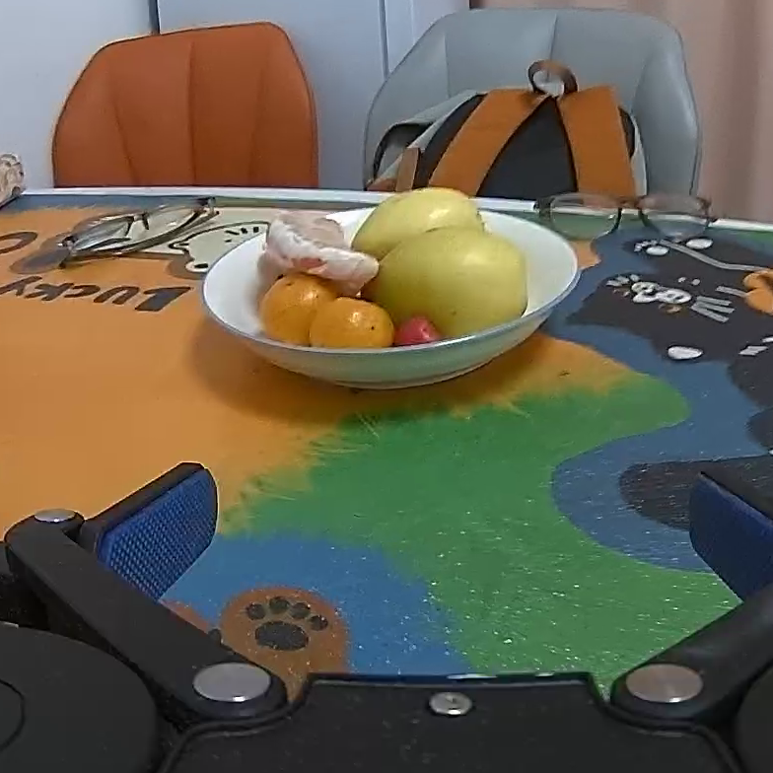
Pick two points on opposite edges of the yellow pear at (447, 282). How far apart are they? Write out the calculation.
Real size ≈ 7.7 cm
Edge pixels: (373, 282), (526, 282)
Size in pixels = 526 − 373 = 153 px
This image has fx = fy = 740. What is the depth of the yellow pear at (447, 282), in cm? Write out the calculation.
Depth = focal length × real size / size in pixels = 740 × 7.7 / 153 = 37.2 cm
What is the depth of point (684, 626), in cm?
21.1
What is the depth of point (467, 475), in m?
0.292
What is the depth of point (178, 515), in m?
0.110
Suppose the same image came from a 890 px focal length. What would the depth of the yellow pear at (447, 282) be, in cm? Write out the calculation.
Depth = focal length × real size / size in pixels = 890 × 7.7 / 153 = 44.8 cm
